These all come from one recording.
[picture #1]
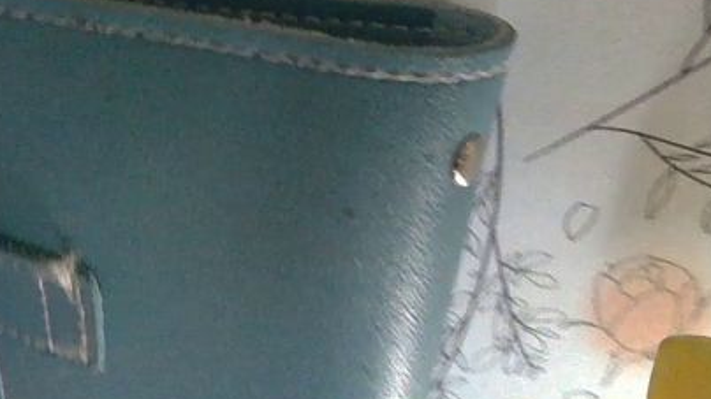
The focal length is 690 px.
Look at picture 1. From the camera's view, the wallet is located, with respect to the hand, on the left.
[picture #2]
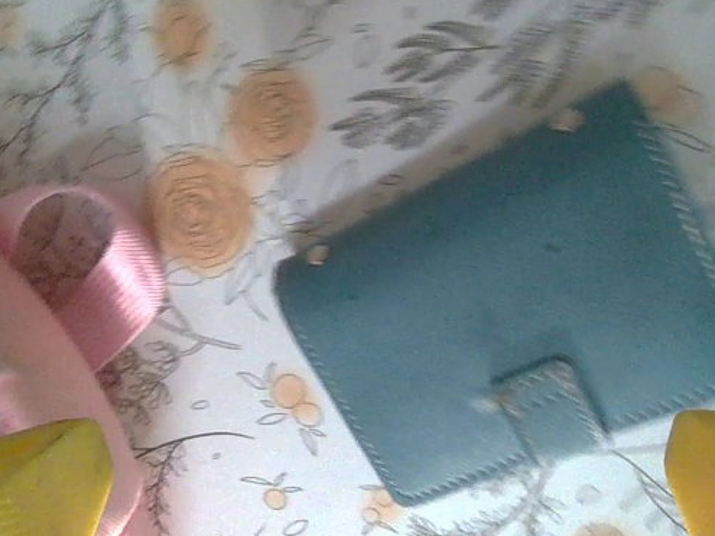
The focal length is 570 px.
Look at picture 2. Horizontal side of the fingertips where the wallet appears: right
